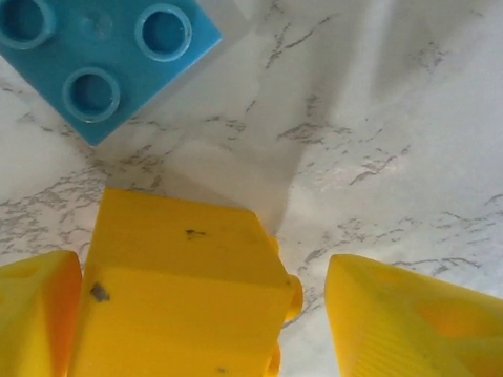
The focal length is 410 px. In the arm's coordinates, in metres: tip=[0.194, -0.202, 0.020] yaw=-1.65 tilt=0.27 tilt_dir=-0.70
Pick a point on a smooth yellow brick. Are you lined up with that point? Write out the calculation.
Smooth yellow brick: pixel (181, 306)
Where the gripper would land: (204, 274)
Offset right in the picture ≈ -0.008 m
Offset up in the picture ≈ 0.007 m (as if seen from straight overhead; perspective puts the point's pixel below the landing spot)
Picture right, in the arm's axes = (cos(yaw), sin(yaw)) = (cos(-1.65), sin(-1.65)) = (-0.079, -0.997)
Picture up, in the arm's axes = (-sin(yaw), cos(yaw)) = (0.997, -0.079)
Move = offset right × picture right + offset up × picture up = -0.008 × (-0.079, -0.997) + 0.007 × (0.997, -0.079) = (0.008, 0.007) m
Goal = tip + move = (0.194, -0.202) + (0.008, 0.007) = (0.202, -0.195) m
Length of the move = √(0.008² + 0.007²) = 0.011 m
Lined up (within 0.02 m)? 0.011 < 0.02, so yes
